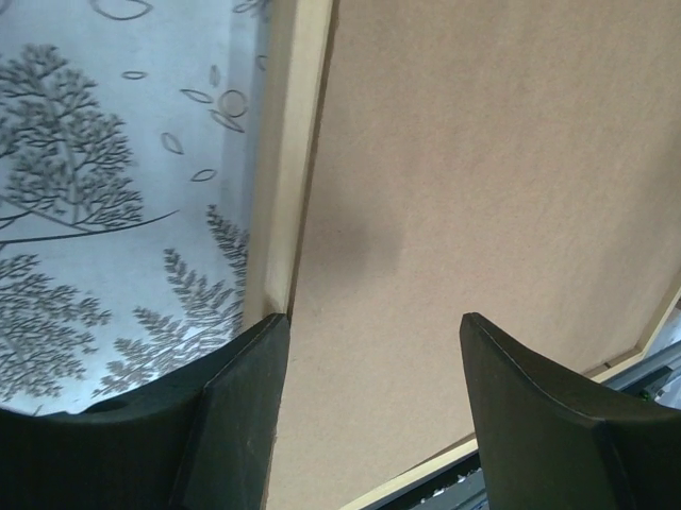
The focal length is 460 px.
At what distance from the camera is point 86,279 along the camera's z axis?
0.131 m

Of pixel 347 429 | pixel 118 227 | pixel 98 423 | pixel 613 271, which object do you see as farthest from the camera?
pixel 613 271

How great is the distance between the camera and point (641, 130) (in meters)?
0.226

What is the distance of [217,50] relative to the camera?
0.118m

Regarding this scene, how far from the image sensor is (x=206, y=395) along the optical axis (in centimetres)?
8.1

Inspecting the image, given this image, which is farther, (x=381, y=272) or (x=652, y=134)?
(x=652, y=134)

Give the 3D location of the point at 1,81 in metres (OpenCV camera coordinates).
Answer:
(-0.070, -0.036, 0.102)

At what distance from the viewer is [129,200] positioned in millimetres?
126

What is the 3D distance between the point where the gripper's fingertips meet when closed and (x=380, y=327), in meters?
0.045

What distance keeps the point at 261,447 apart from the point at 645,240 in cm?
30.2

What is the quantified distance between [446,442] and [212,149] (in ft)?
0.771

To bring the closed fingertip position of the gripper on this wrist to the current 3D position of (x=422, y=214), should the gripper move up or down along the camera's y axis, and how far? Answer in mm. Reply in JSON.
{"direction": "up", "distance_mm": 36}

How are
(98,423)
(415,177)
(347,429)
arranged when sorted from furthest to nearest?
(347,429) > (415,177) > (98,423)

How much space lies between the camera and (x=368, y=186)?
0.502 ft

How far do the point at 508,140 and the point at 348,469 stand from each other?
0.178m

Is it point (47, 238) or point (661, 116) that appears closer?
point (47, 238)

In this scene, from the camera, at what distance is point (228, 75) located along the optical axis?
0.123 m

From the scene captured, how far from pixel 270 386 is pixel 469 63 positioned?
11.9 centimetres

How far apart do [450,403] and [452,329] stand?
0.061 m

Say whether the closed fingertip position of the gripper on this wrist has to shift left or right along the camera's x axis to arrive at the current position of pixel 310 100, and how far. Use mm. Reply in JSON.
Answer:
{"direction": "left", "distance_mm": 20}

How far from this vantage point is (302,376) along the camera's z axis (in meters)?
0.181

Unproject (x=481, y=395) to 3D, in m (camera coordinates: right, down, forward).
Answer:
(0.037, 0.037, 0.116)

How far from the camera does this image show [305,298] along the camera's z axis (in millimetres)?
162

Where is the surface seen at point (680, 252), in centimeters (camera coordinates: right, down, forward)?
(28.0, -0.2, 35.0)

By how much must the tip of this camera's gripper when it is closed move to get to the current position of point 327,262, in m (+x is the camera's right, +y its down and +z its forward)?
(-0.016, -0.018, 0.011)

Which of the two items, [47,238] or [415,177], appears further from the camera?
[415,177]

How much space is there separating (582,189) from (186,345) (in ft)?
0.649
